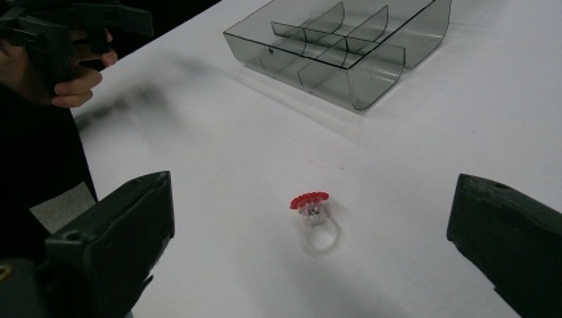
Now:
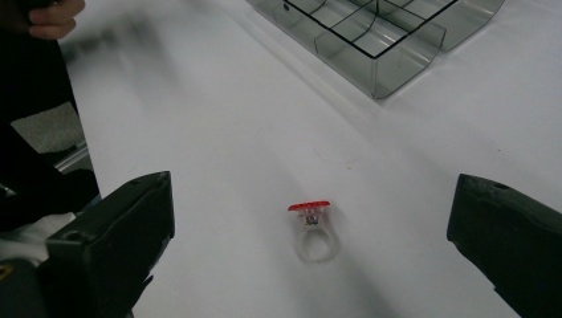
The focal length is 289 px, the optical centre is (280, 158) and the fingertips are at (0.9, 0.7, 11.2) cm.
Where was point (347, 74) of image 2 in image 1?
[330, 97]
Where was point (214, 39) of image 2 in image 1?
[212, 91]
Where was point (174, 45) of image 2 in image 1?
[178, 100]
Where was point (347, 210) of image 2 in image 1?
[346, 201]
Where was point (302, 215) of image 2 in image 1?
[304, 209]
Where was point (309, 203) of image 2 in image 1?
[309, 193]
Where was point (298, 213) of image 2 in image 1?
[300, 209]
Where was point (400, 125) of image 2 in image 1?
[383, 127]
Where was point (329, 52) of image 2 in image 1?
[313, 83]
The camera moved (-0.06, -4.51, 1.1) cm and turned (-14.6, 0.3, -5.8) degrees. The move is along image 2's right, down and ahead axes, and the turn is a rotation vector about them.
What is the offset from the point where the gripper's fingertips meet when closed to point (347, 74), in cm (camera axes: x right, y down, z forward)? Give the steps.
Same point in image 1: (330, 97)
Lens distortion: small
Without the rotation = (330, 97) rotated by (14.6, -0.3, 5.8) degrees = (343, 20)
Shift in y = 20 - 74 = -54 px
Pixels from centre = 20 - 158 = -138 px
Depth = (focal length * move down - pixels from centre * move ahead) / shift = (289 * (-4.51) - (-138) * 1.1) / (-54) = (-1303.39 - (-151.8)) / (-54) = -1151.59 / (-54) = 21.3 cm
Right of the camera = (x - centre x) * depth / focal length = (347 - 280) * 21.3 / 289 = 4.9 cm
Down from the camera = (y - centre y) * depth / focal length = (74 - 158) * 21.3 / 289 = -6.2 cm
From the fingertips = (right, down, depth) - fingertips = (4.9, -6.2, 21.3) - (0.9, 0.7, 11.2) = (4.0, -6.9, 10.1) cm
Would closing now pinch that exact spot? no
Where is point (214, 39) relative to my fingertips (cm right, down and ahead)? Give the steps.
Same point in image 1: (212, 91)
Lens distortion: small
Without the rotation = (212, 91) rotated by (14.6, -0.3, 5.8) degrees = (215, -1)
Shift in y = -1 - 39 = -40 px
Pixels from centre = -1 - 158 = -159 px
Depth = (focal length * move down - pixels from centre * move ahead) / shift = (289 * (-4.51) - (-159) * 1.1) / (-40) = (-1303.39 - (-174.9)) / (-40) = -1128.49 / (-40) = 28.2 cm
Right of the camera ~ -6.5 cm
Down from the camera ~ -11.8 cm
From the fingertips = (right, down, depth) - fingertips = (-6.5, -11.8, 28.2) - (0.9, 0.7, 11.2) = (-7.4, -12.5, 17.0) cm
Would closing now pinch that exact spot? no
